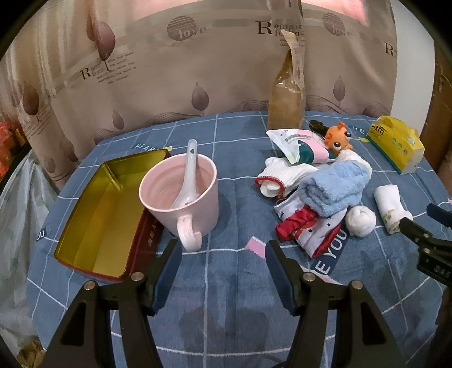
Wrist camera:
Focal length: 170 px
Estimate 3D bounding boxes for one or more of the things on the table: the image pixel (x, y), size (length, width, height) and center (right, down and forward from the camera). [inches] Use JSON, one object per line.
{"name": "red and white cloth", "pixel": [314, 233], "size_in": [3.3, 2.6, 1.2], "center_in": [3.8, 1.9, 7.6]}
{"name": "pink mug", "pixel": [160, 187], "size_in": [4.7, 3.6, 2.8], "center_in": [-1.8, 0.9, 8.3]}

